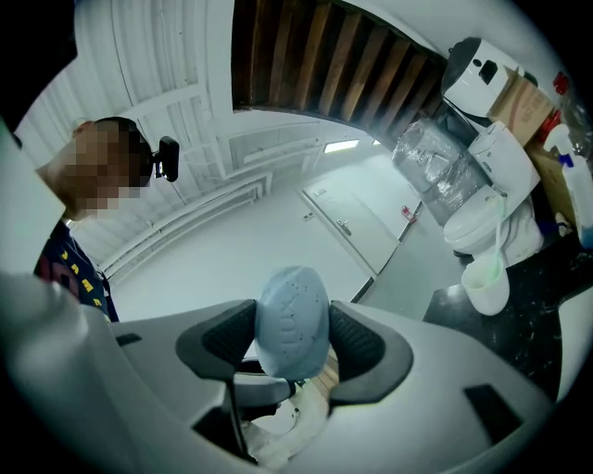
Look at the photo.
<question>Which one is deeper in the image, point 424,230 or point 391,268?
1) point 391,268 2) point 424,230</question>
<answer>2)</answer>
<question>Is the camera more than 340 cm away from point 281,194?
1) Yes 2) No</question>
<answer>2)</answer>
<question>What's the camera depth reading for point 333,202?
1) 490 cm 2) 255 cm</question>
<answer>2)</answer>
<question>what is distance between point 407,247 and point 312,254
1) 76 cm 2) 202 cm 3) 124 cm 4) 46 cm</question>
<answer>2)</answer>
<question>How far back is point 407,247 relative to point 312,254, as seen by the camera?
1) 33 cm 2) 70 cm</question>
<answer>1)</answer>
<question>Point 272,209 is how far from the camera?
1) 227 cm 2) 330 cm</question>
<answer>1)</answer>
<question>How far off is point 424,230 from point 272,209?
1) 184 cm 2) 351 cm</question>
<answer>2)</answer>
